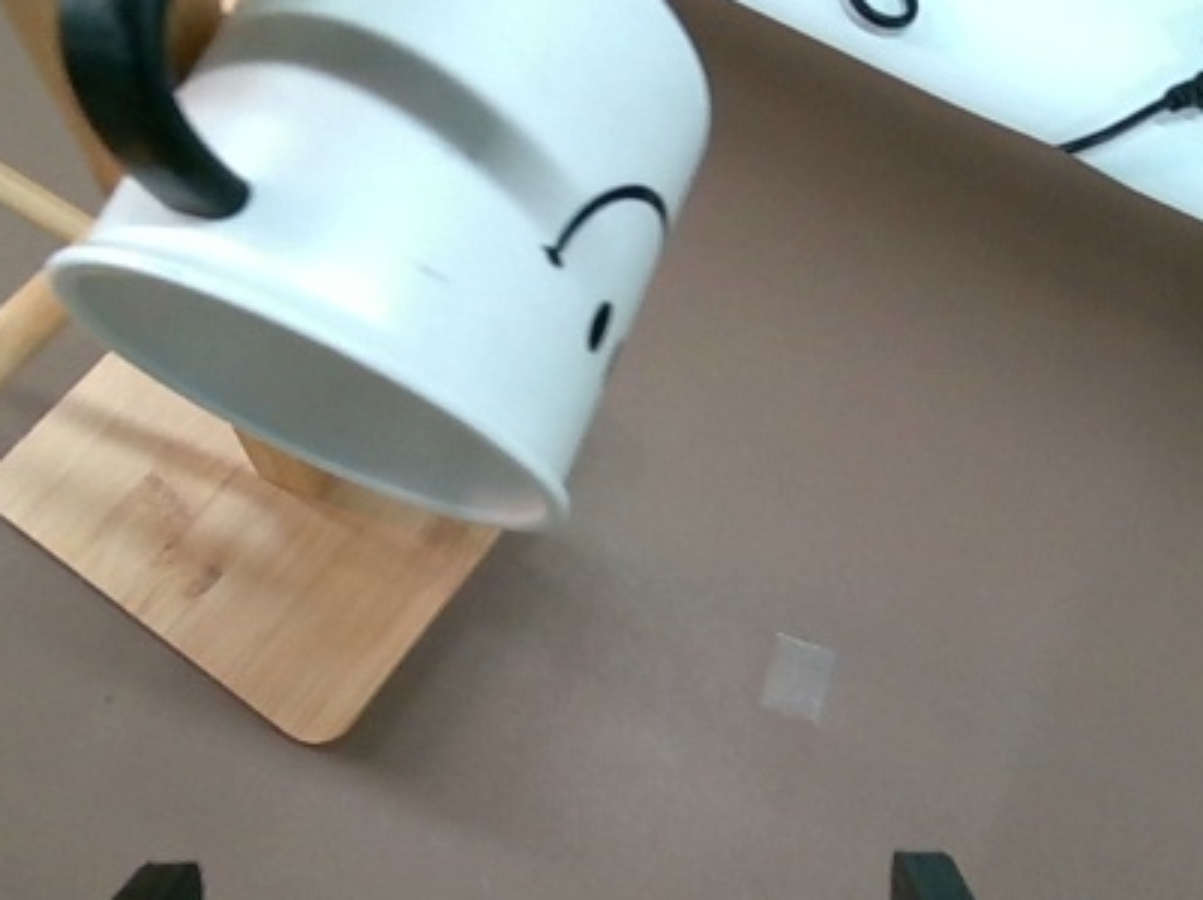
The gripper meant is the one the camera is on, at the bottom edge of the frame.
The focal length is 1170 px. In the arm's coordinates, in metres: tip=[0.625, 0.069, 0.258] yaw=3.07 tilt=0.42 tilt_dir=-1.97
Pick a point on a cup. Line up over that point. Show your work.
Cup: at (409, 223)
Going straight down, the gripper lands at: (499, 841)
Error right in the image ≈ -0.023 m
Error up in the image ≈ 0.092 m
Image right, in the arm's axes = (cos(yaw), sin(yaw)) = (cos(3.07), sin(3.07)) = (-0.997, 0.072)
Image up, in the arm's axes = (-sin(yaw), cos(yaw)) = (-0.072, -0.997)
Move = error right × image right + error up × image up = -0.023 × (-0.997, 0.072) + 0.092 × (-0.072, -0.997) = (0.016, -0.093) m
New position = tip + move = (0.625, 0.069) + (0.016, -0.093) = (0.641, -0.024) m
Length of the move = √(0.016² + (-0.093)²) = 0.094 m
Lined up to begin with (within 0.02 m)? 0.094 ≥ 0.02, so no
